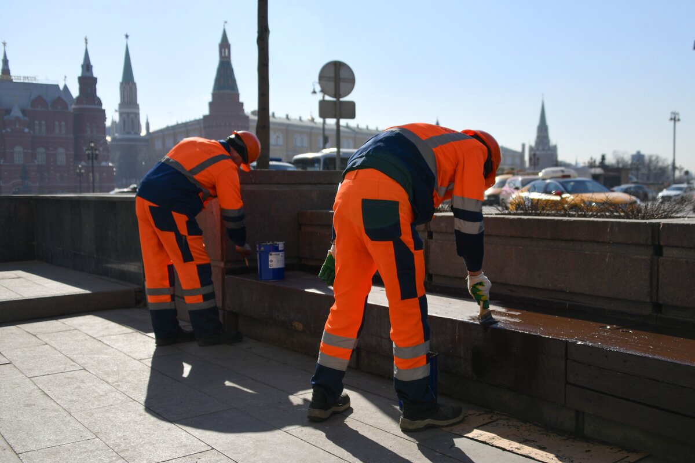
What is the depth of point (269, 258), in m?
5.93
